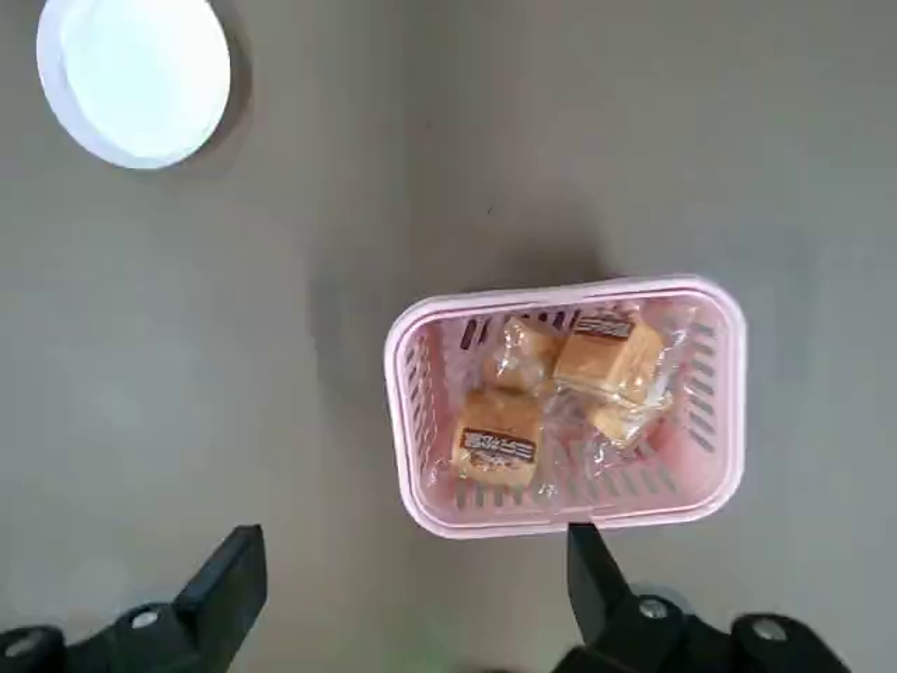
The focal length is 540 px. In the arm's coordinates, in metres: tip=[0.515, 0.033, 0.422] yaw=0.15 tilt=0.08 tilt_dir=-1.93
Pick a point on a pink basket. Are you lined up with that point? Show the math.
Pink basket: pixel (687, 476)
Going straight down, the gripper lands at: (458, 317)
Gap right in the image ≈ 0.202 m
Gap up in the image ≈ -0.125 m
Image right, in the arm's axes = (cos(yaw), sin(yaw)) = (cos(0.15), sin(0.15)) = (0.989, 0.149)
Image up, in the arm's axes = (-sin(yaw), cos(yaw)) = (-0.149, 0.989)
Move = gap right × image right + gap up × image up = 0.202 × (0.989, 0.149) + (-0.125) × (-0.149, 0.989) = (0.218, -0.094) m
New position = tip + move = (0.515, 0.033) + (0.218, -0.094) = (0.733, -0.061) m
Length of the move = √(0.218² + (-0.094)²) = 0.237 m
Lined up (within 0.02 m)? 0.237 ≥ 0.02, so no
